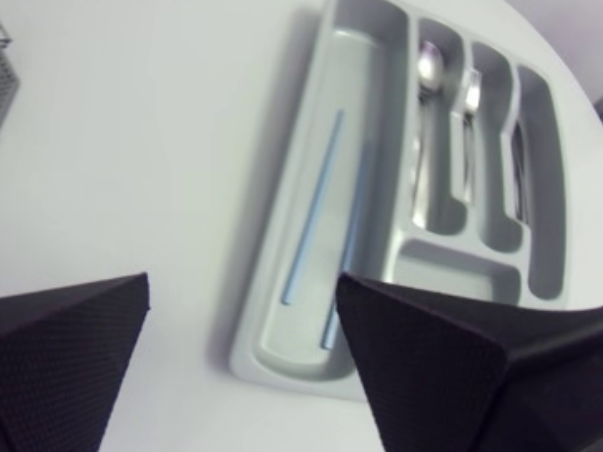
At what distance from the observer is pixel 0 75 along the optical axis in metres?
0.222

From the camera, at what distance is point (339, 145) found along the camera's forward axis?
12.68 inches

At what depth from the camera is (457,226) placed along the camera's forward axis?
28.1cm

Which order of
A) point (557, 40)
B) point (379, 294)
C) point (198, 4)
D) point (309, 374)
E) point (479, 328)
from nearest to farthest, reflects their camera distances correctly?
point (479, 328)
point (379, 294)
point (309, 374)
point (198, 4)
point (557, 40)

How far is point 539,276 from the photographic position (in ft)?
1.046

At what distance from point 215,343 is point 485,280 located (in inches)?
8.93

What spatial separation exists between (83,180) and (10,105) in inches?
4.75

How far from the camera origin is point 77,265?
243 mm

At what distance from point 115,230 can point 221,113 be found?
0.132 meters

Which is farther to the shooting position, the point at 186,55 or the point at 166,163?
the point at 186,55

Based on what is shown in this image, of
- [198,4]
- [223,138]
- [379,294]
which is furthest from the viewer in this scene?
[198,4]

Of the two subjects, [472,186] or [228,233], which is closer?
[228,233]

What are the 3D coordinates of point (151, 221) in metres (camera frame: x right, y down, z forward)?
(-0.111, -0.002, 0.267)

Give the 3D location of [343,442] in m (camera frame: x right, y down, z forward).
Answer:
(0.036, 0.165, 0.253)

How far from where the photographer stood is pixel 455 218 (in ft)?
0.943

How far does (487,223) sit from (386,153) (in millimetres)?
126

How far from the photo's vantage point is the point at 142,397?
230 millimetres

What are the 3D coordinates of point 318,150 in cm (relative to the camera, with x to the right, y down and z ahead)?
(1.5, -6.3, 31.5)

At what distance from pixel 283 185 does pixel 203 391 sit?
154 mm

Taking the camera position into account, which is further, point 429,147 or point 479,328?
point 429,147

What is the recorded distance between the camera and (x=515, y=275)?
28.1cm

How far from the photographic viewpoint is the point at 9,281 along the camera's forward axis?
0.224 metres

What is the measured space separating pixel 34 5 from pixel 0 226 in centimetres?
27.1
